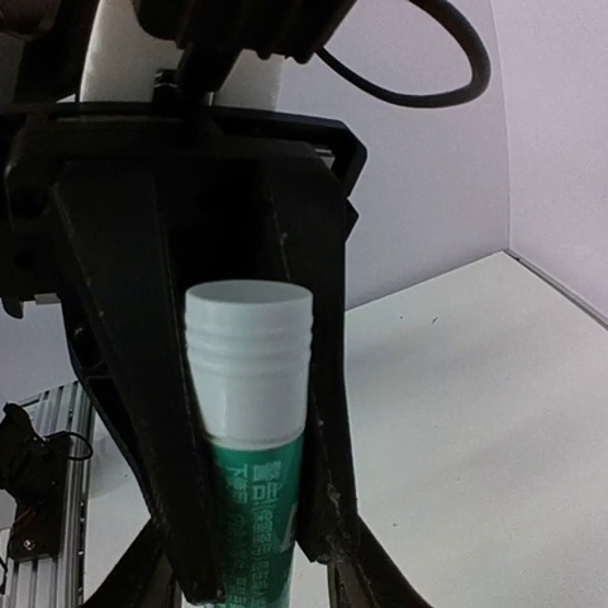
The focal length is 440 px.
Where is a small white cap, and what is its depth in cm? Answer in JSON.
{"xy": [248, 328], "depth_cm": 5.9}
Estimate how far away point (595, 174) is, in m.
0.42
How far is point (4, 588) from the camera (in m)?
0.37
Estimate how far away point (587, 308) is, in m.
0.50
